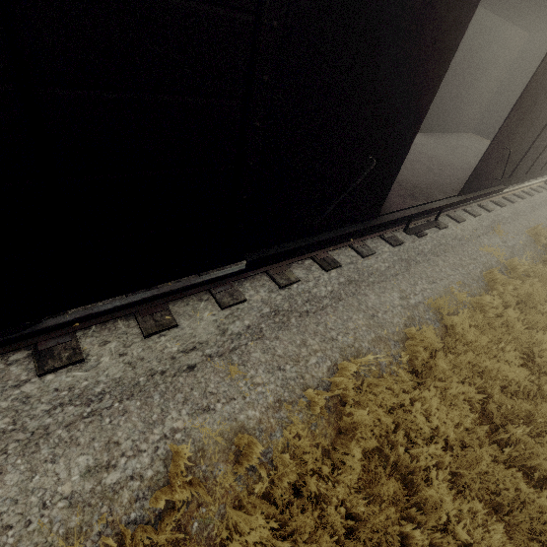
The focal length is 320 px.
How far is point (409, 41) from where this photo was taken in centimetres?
284

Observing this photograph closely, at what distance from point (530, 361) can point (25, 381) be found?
7.58 metres

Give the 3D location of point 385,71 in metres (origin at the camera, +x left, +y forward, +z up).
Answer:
(-1.08, 2.91, 1.95)

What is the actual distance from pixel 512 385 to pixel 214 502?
4.75m

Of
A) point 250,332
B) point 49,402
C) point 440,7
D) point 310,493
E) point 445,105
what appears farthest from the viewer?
point 445,105

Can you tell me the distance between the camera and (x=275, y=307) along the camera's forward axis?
15.5 feet

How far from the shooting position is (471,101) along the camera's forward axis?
10.8 m

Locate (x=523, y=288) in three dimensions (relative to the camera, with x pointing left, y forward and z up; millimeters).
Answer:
(-5594, 6886, -319)

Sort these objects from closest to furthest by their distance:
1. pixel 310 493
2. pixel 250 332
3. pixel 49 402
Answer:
pixel 49 402 → pixel 310 493 → pixel 250 332

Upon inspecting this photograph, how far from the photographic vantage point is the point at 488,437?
458cm

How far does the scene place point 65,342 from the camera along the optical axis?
3.59 m

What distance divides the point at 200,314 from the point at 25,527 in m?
2.41

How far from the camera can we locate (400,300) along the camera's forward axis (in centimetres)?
565

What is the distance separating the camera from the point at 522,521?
3674 millimetres

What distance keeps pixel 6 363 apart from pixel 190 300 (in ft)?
6.57

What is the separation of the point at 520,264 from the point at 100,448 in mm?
8983

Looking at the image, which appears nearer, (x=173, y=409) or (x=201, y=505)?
(x=201, y=505)

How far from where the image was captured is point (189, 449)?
326 cm

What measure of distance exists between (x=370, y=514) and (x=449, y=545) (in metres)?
0.79

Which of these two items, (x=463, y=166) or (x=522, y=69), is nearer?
(x=463, y=166)

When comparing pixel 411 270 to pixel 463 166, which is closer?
pixel 411 270

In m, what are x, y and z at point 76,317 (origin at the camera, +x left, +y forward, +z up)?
(2.21, 3.64, -0.49)

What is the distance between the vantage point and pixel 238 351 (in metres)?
4.19
